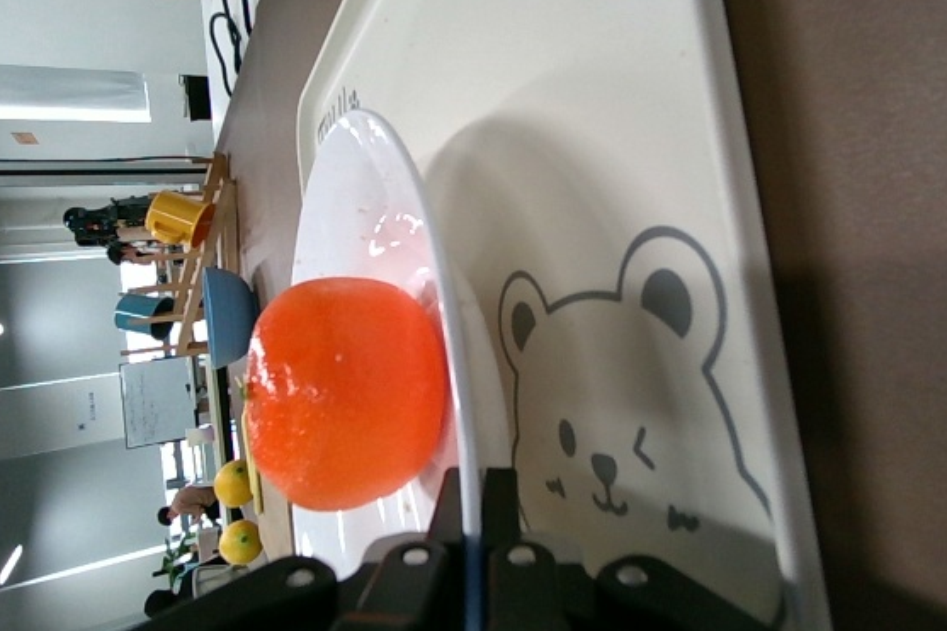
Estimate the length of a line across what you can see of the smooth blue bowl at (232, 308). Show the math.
Actual span ≈ 11.5 cm
Opposite edges: (227, 270), (236, 360)
Span in the image = √((236 − 227)² + (360 − 270)²) = 90 px
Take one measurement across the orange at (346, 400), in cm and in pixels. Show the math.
Actual span ≈ 6.7 cm
Opposite edges: (346, 278), (346, 507)
Span in the image = 507 − 278 = 229 px
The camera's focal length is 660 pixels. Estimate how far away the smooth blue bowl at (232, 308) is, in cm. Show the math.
Depth = focal length × actual span ÷ span in the image = 660 × 11.5 ÷ 90 = 84.3 cm
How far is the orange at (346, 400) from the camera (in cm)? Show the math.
Depth = focal length × actual span ÷ span in the image = 660 × 6.7 ÷ 229 = 19.3 cm
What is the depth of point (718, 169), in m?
0.127
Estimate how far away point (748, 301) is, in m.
0.121
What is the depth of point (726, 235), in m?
0.129
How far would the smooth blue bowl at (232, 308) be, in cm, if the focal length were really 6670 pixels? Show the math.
Depth = focal length × actual span ÷ span in the image = 6670 × 11.5 ÷ 90 = 852.3 cm
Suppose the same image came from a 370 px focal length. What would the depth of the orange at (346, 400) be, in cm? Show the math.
Depth = focal length × actual span ÷ span in the image = 370 × 6.7 ÷ 229 = 10.8 cm
